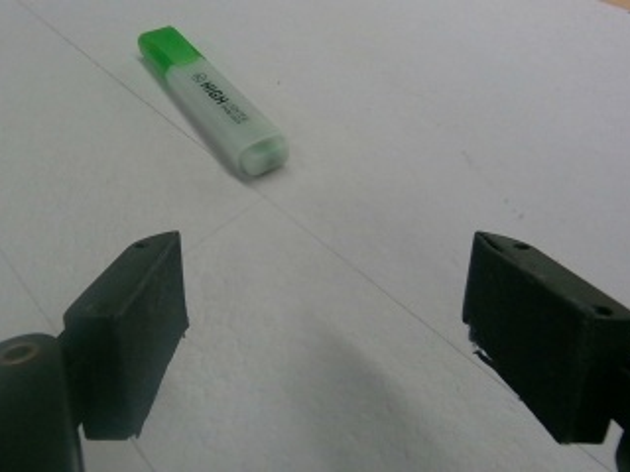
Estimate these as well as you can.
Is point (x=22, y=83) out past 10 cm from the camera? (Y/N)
Y
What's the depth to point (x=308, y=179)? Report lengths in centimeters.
about 19 cm
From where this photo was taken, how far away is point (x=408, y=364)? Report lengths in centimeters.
about 15 cm
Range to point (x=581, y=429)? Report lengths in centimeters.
about 7 cm
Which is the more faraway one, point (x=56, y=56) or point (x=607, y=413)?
point (x=56, y=56)
